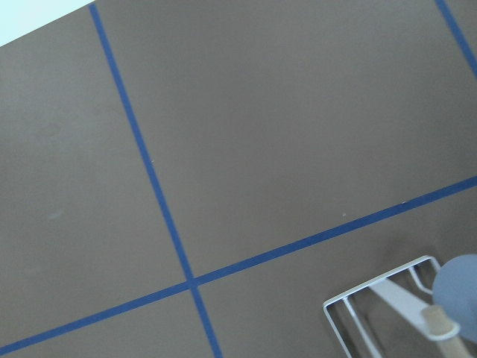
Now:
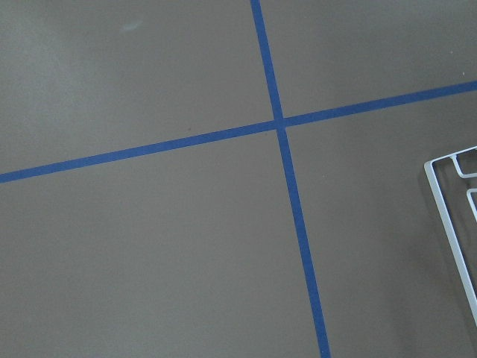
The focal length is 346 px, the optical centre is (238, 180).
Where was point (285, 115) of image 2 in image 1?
[195, 275]
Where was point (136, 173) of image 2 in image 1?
[80, 344]
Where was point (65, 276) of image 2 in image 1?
out of view
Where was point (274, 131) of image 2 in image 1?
[188, 291]
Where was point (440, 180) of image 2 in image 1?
[338, 318]
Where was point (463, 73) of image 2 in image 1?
[345, 214]
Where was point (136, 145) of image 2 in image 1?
[76, 319]
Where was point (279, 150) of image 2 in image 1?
[195, 308]
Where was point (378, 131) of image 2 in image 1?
[278, 279]
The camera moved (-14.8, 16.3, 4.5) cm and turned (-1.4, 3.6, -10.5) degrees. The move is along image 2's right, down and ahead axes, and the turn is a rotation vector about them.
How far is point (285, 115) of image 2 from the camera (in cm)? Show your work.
Match in image 1: (195, 275)
Lens distortion: small
Corrected for the turn = (195, 275) rotated by (1.4, -3.6, 10.5) degrees = (157, 256)
Disparity in y = 256 − 115 = 141 px
Pixels from centre = 256 − 180 = 76 px
Depth = (focal length × move down − pixels from centre × move ahead) / disparity = (346 × 16.3 − 76 × 4.5) / 141 = (5639.8 − 342) / 141 = 5297.8 / 141 = 37.6 cm
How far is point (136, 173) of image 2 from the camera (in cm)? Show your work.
Match in image 1: (80, 344)
Lens distortion: small
Corrected for the turn = (80, 344) rotated by (1.4, -3.6, 10.5) degrees = (27, 305)
Disparity in y = 305 − 173 = 132 px
Pixels from centre = 305 − 180 = 125 px
Depth = (focal length × move down − pixels from centre × move ahead) / disparity = (346 × 16.3 − 125 × 4.5) / 132 = (5639.8 − 562.5) / 132 = 5077.3 / 132 = 38.5 cm
